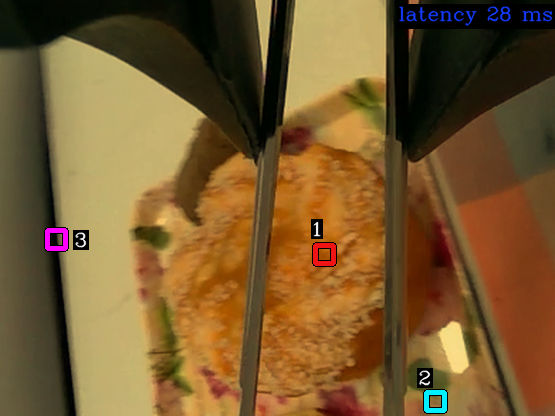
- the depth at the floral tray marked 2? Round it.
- Looks like 27 cm.
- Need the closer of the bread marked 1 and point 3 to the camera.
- The closer one is the bread marked 1.
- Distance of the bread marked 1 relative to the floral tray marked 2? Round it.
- ~10 cm
